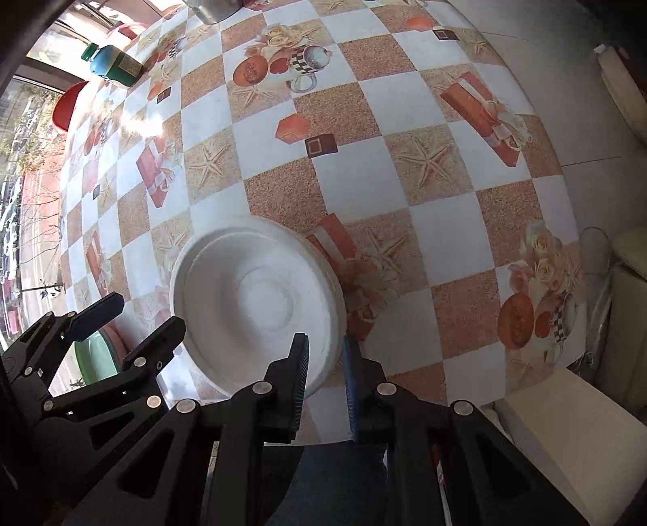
Measured in 3D, the distance from the surface at (206,172) to the surface at (490,141) is 266 millimetres.
From the lens, the surface at (445,130) is about 171 millimetres away.
The distance between the lens and the surface at (206,172) is 207 millimetres.
Between the surface at (490,141) and the surface at (169,132), the object deeper in the scene is the surface at (169,132).
The estimated depth of the surface at (446,418) from the camera is 64 millimetres.
The surface at (446,418) and the surface at (115,283) are 364 millimetres apart.
The photo places the surface at (366,76) at a depth of 177 millimetres.
